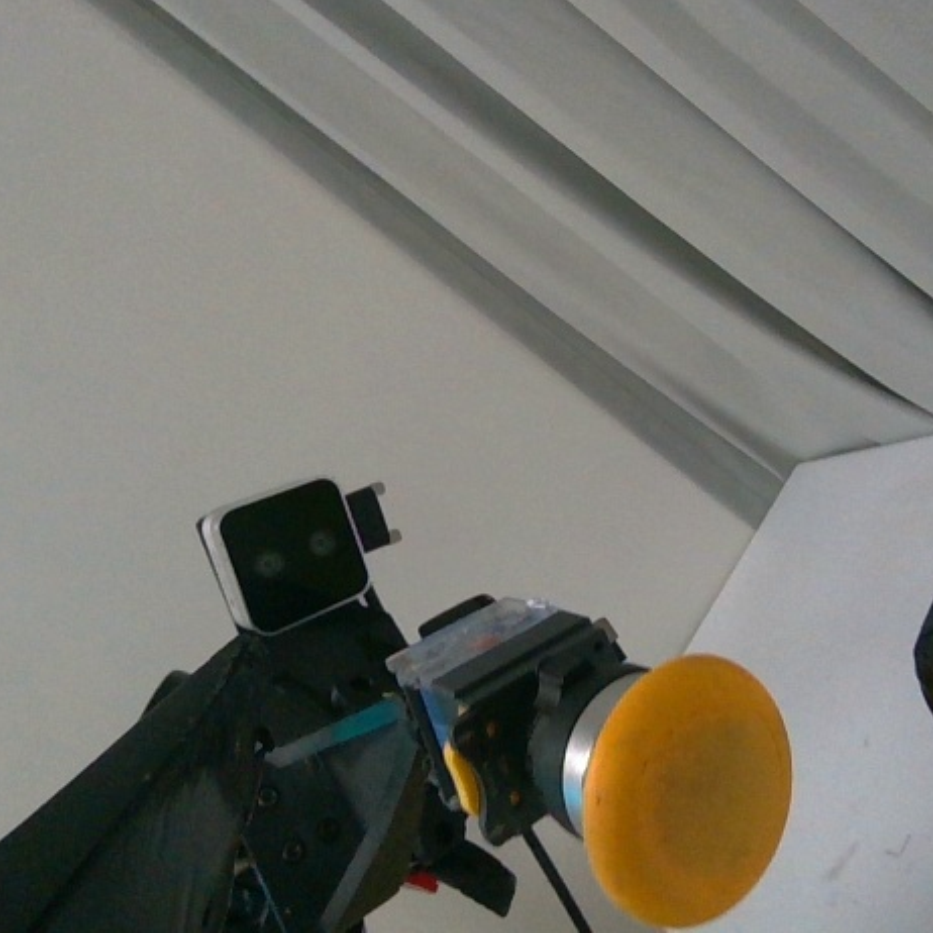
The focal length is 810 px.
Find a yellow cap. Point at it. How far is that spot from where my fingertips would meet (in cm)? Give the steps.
Where the fingertips would meet: pixel (557, 638), depth ≈ 10.0 cm
Yellow cap: pixel (687, 786), depth ≈ 14.4 cm
Forward = object depth − fingertip depth = 14.4 − 10.0 = 4.4 cm
Right of the fingertips ≈ 2.7 cm
Down from the fingertips ≈ 3.7 cm
Straight-line distance = √(forward² + right² + down²) = √(4.4² + 2.7² + 3.7²) = 6.4 cm
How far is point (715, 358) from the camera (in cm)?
81.7
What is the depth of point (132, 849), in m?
0.08
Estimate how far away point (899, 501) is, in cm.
71.8
